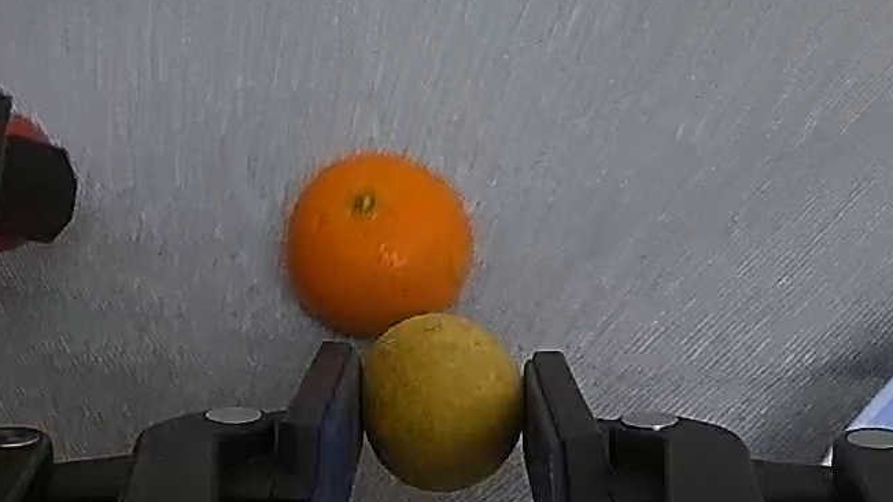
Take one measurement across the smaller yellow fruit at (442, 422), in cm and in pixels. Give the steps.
Real size: about 2.4 cm
Opposite edges: (442, 314), (442, 491)
Apparent size = 491 - 314 = 177 px
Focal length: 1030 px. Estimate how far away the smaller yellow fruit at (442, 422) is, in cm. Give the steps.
Distance from the camera = focal length * real size / apparent size = 1030 * 2.4 / 177 = 14.0 cm
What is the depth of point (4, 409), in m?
0.204
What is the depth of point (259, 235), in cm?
23.0
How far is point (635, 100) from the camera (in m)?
0.247
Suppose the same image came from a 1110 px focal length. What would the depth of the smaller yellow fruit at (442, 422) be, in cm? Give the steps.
Distance from the camera = focal length * real size / apparent size = 1110 * 2.4 / 177 = 15.1 cm
